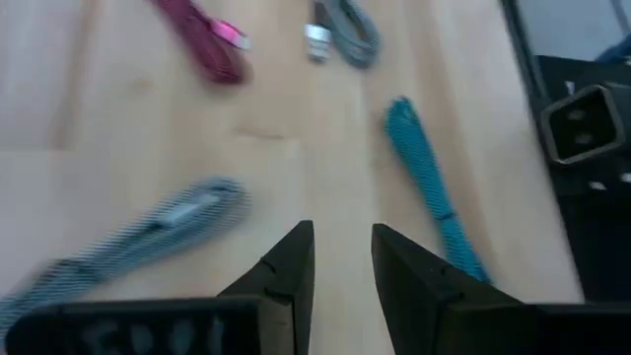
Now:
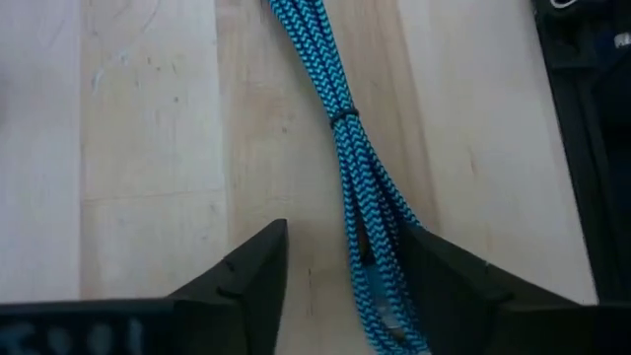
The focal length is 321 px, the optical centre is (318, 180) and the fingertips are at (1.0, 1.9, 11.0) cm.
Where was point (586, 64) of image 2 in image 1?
[578, 193]
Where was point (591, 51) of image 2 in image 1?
[580, 187]
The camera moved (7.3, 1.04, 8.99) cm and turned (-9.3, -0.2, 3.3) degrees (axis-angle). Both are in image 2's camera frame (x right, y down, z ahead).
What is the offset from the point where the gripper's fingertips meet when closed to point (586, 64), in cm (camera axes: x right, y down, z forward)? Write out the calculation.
In image 1: (578, 193)
Lens distortion: small
With the camera's turn undone = (578, 193) rotated by (9.3, 0.2, -3.3) degrees = (581, 125)
Shift in y = 125 − 64 = 61 px
Pixels from centre = 125 − 180 = -55 px
Depth = (focal length × move down − pixels from centre × move ahead) ÷ shift = (321 × 1.04 − (-55) × 8.99) ÷ 61 = (333.84 − (-494.45)) ÷ 61 = 828.29 ÷ 61 = 13.6 cm
Right of the camera ≈ 11.5 cm
Down from the camera ≈ -5.0 cm
From the fingertips = (right, down, depth) − fingertips = (11.5, -5.0, 13.6) − (1.0, 1.9, 11.0) = (10.5, -6.9, 2.6) cm
If I closed now, would that point be between the fingertips? no
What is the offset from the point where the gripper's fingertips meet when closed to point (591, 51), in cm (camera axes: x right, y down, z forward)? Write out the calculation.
In image 1: (580, 187)
Lens distortion: small
With the camera's turn undone = (580, 187) rotated by (9.3, 0.2, -3.3) degrees = (584, 119)
Shift in y = 119 − 51 = 68 px
Pixels from centre = 119 − 180 = -61 px
Depth = (focal length × move down − pixels from centre × move ahead) ÷ shift = (321 × 1.04 − (-61) × 8.99) ÷ 68 = (333.84 − (-548.39)) ÷ 68 = 882.23 ÷ 68 = 13.0 cm
Right of the camera ≈ 11.2 cm
Down from the camera ≈ -5.3 cm
From the fingertips = (right, down, depth) − fingertips = (11.2, -5.3, 13.0) − (1.0, 1.9, 11.0) = (10.2, -7.2, 2.0) cm
If I closed now, would that point be between the fingertips? no
